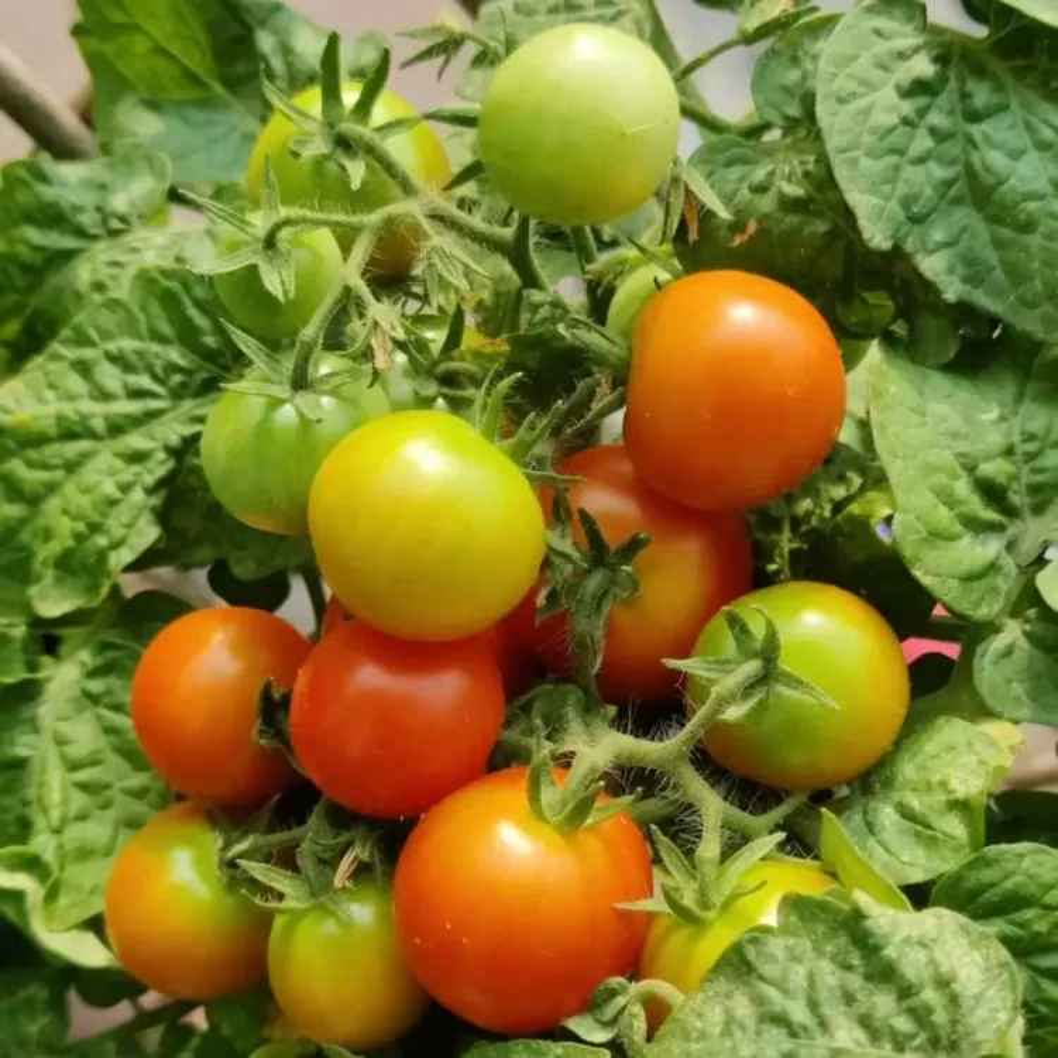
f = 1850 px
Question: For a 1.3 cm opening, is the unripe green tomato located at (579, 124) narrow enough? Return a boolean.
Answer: False

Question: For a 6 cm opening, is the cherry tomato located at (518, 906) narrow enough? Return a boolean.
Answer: True

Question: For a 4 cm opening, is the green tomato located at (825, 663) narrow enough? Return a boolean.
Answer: True

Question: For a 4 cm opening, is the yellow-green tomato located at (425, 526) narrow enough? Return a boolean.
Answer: True

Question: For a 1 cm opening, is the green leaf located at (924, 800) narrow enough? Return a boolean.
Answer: False

